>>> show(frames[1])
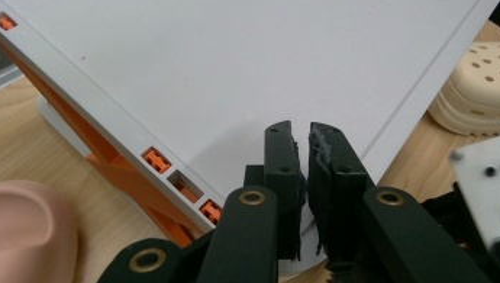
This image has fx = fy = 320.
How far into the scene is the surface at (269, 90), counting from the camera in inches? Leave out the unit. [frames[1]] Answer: 5.0
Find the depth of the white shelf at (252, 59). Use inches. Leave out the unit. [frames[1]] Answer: 5.3
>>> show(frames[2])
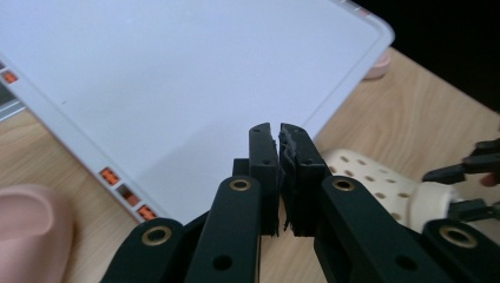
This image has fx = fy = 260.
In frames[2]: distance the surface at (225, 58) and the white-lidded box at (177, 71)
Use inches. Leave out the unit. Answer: 1.3
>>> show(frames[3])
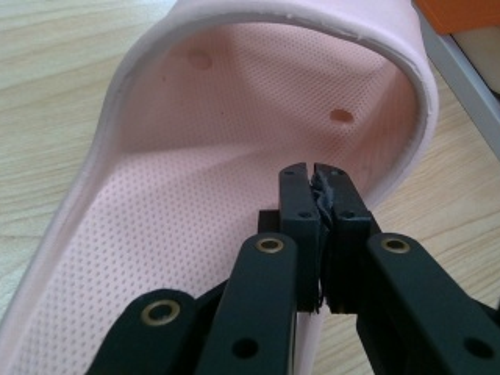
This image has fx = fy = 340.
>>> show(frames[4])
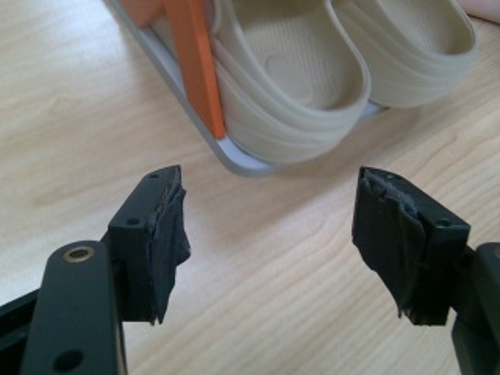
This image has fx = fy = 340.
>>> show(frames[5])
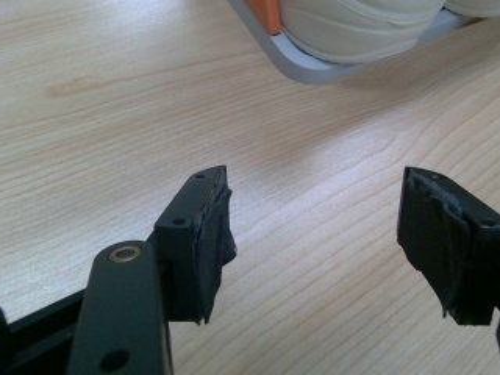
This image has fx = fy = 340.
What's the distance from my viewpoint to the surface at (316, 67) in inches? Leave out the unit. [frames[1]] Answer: 5.4
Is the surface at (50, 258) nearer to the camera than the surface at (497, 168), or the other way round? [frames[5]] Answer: surface at (50, 258)
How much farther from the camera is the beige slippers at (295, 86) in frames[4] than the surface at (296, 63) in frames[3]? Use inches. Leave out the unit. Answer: 2.5
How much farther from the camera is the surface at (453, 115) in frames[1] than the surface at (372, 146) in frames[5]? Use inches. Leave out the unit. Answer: 5.6
